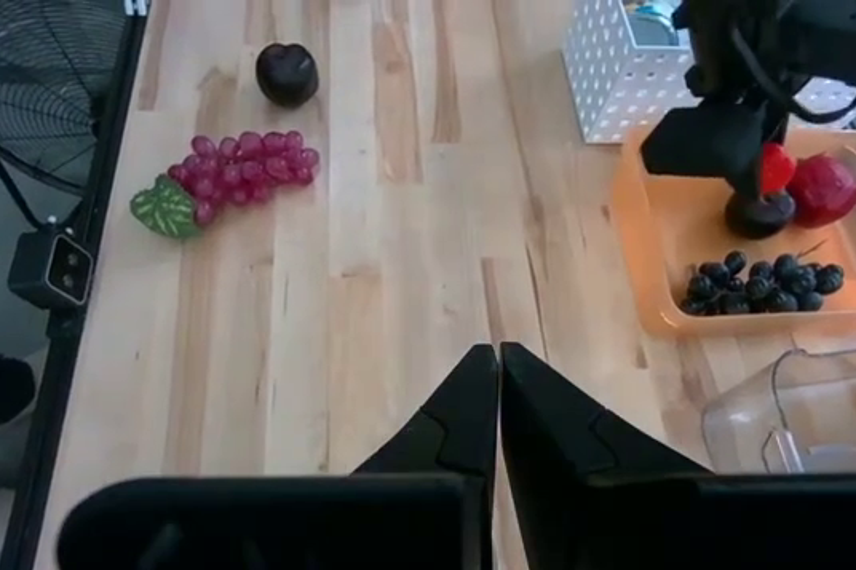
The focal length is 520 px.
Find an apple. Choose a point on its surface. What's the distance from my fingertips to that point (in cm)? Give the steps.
Where the fingertips would meet: at (507, 374), depth ≈ 10.9 cm
Apple: at (823, 189), depth ≈ 47.2 cm
Forward = object depth - fingertip depth = 47.2 - 10.9 = 36.3 cm
Right of the fingertips ≈ 32.4 cm
Down from the fingertips ≈ -10.7 cm
Distance = √(forward² + right² + down²) = √(36.3² + 32.4² + (-10.7)²) = 49.8 cm
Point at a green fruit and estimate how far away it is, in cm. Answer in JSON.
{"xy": [163, 205], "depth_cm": 40.5}
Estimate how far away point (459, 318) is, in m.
0.439
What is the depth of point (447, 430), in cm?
6.9
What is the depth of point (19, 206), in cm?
126.5
